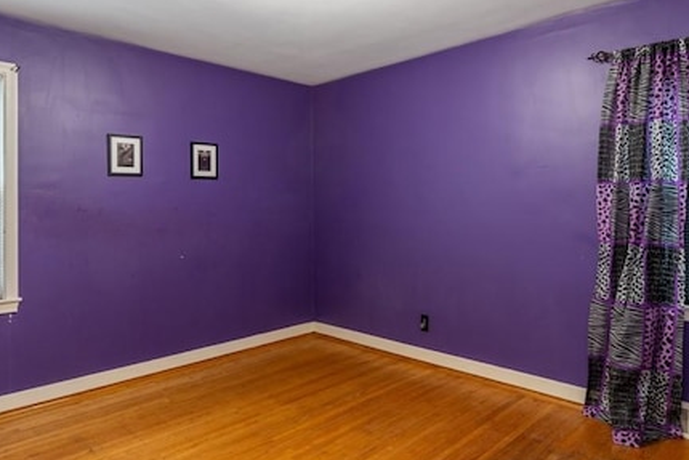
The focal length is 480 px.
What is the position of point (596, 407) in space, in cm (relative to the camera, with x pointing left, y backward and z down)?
(-153, -292, 108)

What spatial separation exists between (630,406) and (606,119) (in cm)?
166

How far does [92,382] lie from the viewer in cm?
342

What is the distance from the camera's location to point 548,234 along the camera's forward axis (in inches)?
128

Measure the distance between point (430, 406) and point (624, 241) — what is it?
5.07 feet

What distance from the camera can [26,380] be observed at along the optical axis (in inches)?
123

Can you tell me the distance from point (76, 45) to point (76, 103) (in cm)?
39

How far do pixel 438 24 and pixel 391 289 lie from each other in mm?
2150

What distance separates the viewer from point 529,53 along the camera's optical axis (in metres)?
3.29

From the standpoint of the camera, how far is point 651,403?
269cm

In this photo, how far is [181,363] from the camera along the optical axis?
390 cm

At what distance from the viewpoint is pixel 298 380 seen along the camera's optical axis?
11.8 ft

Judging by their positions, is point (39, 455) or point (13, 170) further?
point (13, 170)

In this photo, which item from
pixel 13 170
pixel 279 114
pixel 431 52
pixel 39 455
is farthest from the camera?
pixel 279 114

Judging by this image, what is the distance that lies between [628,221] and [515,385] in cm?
137

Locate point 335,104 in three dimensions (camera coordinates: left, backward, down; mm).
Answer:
(85, -4657, -1202)

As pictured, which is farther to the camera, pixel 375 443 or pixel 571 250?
pixel 571 250

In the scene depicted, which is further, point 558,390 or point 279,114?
point 279,114

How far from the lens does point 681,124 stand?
2615 mm

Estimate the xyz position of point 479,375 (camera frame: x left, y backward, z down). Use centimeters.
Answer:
(-101, -361, 109)

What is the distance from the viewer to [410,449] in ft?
8.43

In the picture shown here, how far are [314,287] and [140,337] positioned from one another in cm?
179

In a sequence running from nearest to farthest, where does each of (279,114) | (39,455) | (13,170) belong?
(39,455), (13,170), (279,114)
